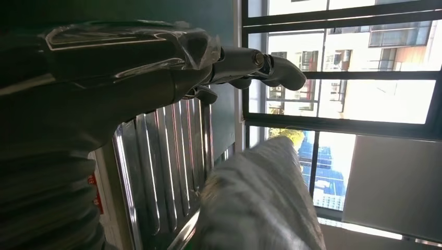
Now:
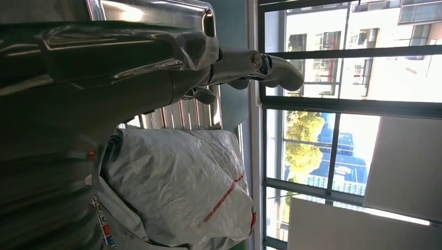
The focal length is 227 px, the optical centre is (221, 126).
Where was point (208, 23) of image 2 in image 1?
hidden
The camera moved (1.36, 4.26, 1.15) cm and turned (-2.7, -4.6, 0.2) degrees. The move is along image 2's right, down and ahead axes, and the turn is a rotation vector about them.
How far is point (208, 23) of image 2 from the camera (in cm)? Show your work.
Same point in image 1: hidden, so can't triangulate
Depth by eye ≈ 37.2 cm
